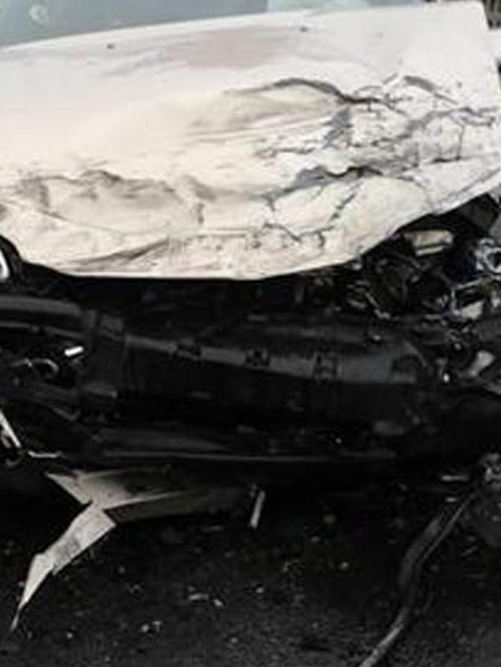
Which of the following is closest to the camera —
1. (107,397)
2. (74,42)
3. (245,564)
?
(107,397)

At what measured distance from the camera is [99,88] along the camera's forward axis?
12.2 feet

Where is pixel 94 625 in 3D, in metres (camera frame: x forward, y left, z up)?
(3.26, 0.37, -0.70)

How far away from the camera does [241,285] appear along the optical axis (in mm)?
3101

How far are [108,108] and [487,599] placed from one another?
5.21ft

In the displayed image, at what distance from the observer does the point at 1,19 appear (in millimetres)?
4987

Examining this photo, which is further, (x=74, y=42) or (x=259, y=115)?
(x=74, y=42)

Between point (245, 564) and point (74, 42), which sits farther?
point (74, 42)

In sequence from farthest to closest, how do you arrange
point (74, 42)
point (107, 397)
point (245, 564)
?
point (74, 42) > point (245, 564) > point (107, 397)

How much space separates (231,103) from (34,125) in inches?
20.0

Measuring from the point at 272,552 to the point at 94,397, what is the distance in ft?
2.80

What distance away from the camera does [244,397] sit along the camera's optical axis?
3.06 m

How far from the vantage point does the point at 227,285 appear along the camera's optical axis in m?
3.09

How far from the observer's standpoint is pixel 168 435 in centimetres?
314

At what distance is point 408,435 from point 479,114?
3.21 feet

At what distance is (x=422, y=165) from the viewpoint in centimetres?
333

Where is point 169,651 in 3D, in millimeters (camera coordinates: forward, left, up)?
(3159, 188, -735)

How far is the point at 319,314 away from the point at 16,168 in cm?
83

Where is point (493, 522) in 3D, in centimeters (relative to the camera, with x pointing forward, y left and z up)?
(392, -69, -54)

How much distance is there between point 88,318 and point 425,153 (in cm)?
96

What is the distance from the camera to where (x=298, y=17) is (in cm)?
439

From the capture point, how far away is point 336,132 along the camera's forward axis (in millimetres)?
3354

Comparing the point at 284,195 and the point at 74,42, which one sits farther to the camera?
the point at 74,42
